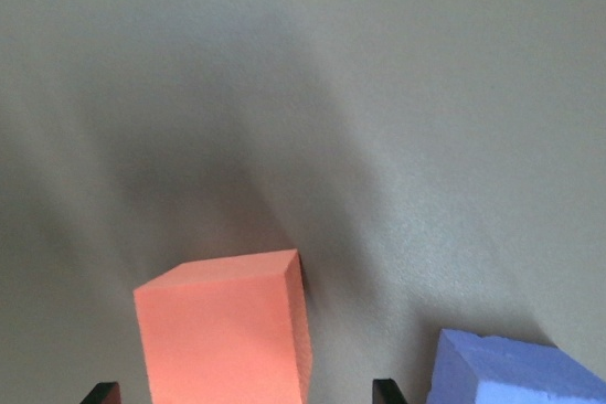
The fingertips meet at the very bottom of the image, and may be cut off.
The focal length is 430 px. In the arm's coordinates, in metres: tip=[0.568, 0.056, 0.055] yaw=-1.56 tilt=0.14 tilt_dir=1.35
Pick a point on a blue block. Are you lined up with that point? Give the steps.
Blue block: at (514, 396)
Where the gripper would land: (248, 385)
Gap right in the image ≈ 0.100 m
Gap up in the image ≈ -0.004 m
Image right, in the arm's axes = (cos(yaw), sin(yaw)) = (cos(-1.56), sin(-1.56)) = (0.011, -1.000)
Image up, in the arm's axes = (-sin(yaw), cos(yaw)) = (1.000, 0.011)
Move = gap right · image right + gap up · image up = 0.100 · (0.011, -1.000) + (-0.004) · (1.000, 0.011) = (-0.003, -0.100) m
Goal = tip + move = (0.568, 0.056) + (-0.003, -0.100) = (0.565, -0.044) m
Length of the move = √((-0.003)² + (-0.100)²) = 0.100 m
Lined up (within 0.02 m)? 0.100 ≥ 0.02, so no
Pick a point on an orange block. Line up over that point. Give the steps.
Orange block: at (223, 322)
Where the gripper would land: (248, 385)
Gap right in the image ≈ -0.007 m
Gap up in the image ≈ 0.027 m
Image right, in the arm's axes = (cos(yaw), sin(yaw)) = (cos(-1.56), sin(-1.56)) = (0.011, -1.000)
Image up, in the arm's axes = (-sin(yaw), cos(yaw)) = (1.000, 0.011)
Move = gap right · image right + gap up · image up = -0.007 · (0.011, -1.000) + 0.027 · (1.000, 0.011) = (0.027, 0.007) m
Goal = tip + move = (0.568, 0.056) + (0.027, 0.007) = (0.595, 0.063) m
Length of the move = √(0.027² + 0.007²) = 0.028 m
Lined up already (within 0.02 m)? 0.028 ≥ 0.02, so no
